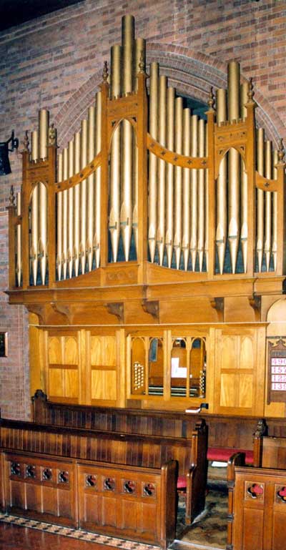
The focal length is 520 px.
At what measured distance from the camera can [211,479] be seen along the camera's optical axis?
6.98 metres

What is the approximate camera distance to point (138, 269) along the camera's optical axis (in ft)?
20.6

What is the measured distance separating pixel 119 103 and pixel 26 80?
293 centimetres

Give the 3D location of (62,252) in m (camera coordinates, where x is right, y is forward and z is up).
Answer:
(-1.10, 7.16, 0.30)

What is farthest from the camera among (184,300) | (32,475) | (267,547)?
(184,300)

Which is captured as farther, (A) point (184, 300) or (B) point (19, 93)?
(B) point (19, 93)

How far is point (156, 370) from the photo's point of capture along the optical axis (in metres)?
8.05

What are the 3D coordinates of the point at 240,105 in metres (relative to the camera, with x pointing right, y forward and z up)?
(1.19, 6.33, 2.06)

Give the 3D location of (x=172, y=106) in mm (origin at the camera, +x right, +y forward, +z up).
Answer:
(377, 6621, 2133)

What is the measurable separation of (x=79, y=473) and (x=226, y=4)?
6166 mm

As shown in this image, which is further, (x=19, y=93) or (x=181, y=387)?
(x=19, y=93)

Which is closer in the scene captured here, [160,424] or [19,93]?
[160,424]

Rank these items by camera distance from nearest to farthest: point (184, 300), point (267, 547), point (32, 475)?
point (267, 547) → point (32, 475) → point (184, 300)

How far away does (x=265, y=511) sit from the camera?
462 cm

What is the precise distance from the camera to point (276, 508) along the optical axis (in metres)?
4.59

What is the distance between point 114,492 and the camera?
5.16 metres

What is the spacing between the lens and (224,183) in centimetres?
608

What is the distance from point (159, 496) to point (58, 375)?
3623 mm

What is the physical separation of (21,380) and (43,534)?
3.65 metres

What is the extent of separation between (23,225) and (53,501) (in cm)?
380

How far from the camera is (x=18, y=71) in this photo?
8.91m

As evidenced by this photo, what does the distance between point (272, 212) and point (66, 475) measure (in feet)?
12.1

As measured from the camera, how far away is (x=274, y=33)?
21.9ft
